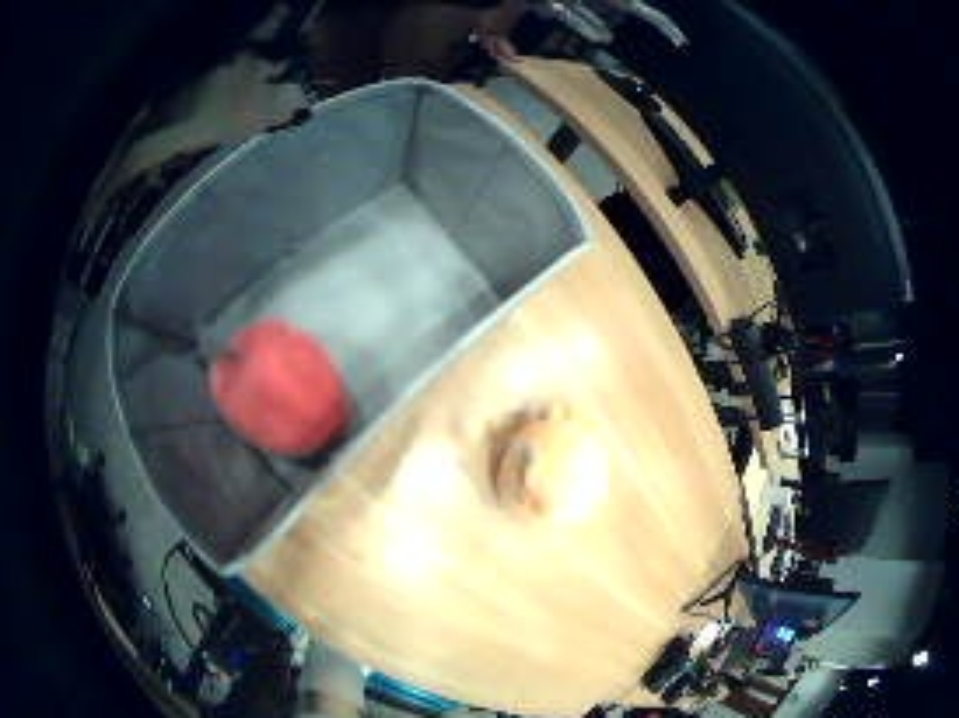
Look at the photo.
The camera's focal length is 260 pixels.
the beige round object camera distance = 0.24 m.
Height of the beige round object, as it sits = 0.11 m.
